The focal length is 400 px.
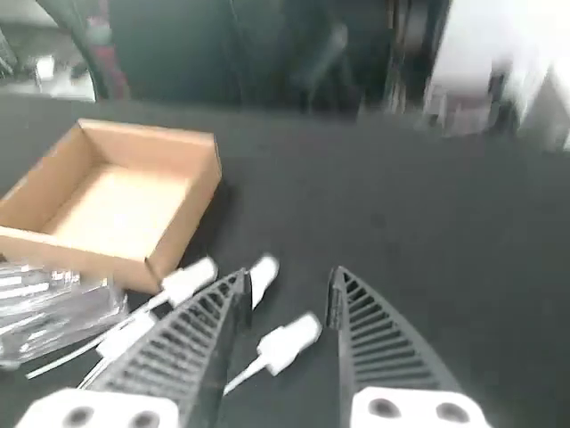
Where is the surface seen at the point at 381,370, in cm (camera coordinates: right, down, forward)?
(2.2, 3.5, 9.0)

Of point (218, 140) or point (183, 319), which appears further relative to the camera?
point (218, 140)

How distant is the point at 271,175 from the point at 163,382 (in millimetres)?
330

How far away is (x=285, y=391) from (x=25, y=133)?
41.5 cm

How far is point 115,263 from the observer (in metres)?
0.303

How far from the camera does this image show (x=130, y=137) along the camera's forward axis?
1.316ft

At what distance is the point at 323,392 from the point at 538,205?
252 millimetres

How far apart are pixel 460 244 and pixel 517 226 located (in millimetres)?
55

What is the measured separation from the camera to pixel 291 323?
12.08 inches

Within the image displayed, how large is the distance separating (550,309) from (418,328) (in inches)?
3.94

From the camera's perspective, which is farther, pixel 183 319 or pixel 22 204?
pixel 22 204

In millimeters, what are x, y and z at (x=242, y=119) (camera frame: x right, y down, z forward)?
(-43, -106, 466)

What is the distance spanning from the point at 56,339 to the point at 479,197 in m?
0.372

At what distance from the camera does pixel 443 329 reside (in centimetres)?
29.6

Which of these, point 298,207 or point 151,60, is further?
point 151,60

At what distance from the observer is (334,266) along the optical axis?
335 millimetres

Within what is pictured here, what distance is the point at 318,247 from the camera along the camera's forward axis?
1.142 feet

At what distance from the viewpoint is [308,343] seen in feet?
0.957

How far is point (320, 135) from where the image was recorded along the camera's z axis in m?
0.440

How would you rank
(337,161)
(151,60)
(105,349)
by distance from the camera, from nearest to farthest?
(105,349)
(337,161)
(151,60)

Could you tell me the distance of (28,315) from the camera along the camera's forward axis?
1.024 feet

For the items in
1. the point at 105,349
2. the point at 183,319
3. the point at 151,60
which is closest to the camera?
the point at 183,319

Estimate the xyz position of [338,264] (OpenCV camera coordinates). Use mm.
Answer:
(49, 45, 336)
